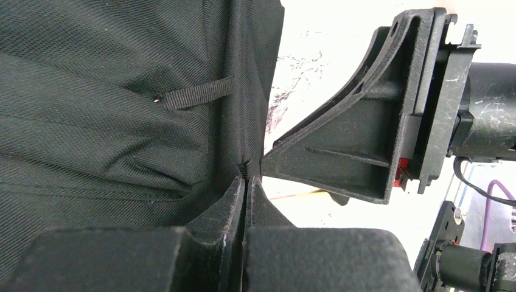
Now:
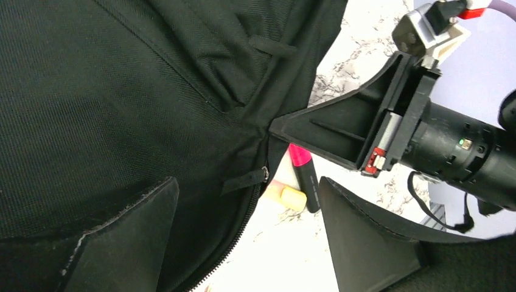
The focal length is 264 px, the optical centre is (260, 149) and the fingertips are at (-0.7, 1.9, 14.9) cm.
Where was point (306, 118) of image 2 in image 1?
[301, 147]
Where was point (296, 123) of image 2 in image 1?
[290, 158]
